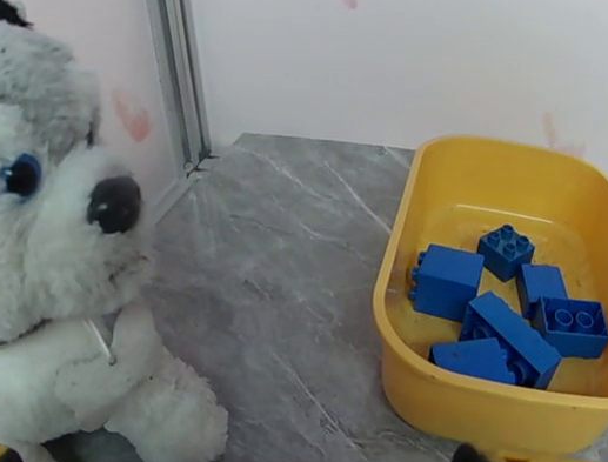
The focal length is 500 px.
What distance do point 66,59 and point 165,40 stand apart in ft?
1.21

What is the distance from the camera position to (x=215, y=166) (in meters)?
0.49

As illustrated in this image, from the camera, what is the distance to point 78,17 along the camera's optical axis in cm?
36.2

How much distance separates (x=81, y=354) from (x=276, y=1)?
40.2 cm

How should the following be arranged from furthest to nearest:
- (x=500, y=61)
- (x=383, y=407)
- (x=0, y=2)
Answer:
(x=500, y=61)
(x=383, y=407)
(x=0, y=2)

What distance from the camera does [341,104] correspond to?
0.50 m

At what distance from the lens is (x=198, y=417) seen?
21.7cm

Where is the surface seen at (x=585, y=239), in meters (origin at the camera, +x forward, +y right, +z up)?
(0.346, 0.228, -0.006)

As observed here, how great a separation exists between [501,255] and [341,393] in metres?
0.15

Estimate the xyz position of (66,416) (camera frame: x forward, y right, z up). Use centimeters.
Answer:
(16.3, -8.9, -7.2)

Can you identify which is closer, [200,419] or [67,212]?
[67,212]

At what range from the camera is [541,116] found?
1.431ft

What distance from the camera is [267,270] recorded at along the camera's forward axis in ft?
1.16

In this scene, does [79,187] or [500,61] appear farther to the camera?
[500,61]

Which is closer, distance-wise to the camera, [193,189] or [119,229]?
[119,229]

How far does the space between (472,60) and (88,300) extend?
0.41 metres

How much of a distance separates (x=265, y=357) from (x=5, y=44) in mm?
223

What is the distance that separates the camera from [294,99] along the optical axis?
51.1 centimetres

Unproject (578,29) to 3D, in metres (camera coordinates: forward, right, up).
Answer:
(0.375, 0.265, 0.185)

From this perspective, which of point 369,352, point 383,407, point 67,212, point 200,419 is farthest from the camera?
point 369,352

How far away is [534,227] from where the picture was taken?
0.37 meters

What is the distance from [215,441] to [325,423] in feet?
0.20

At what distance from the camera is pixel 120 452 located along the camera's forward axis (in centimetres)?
23.0
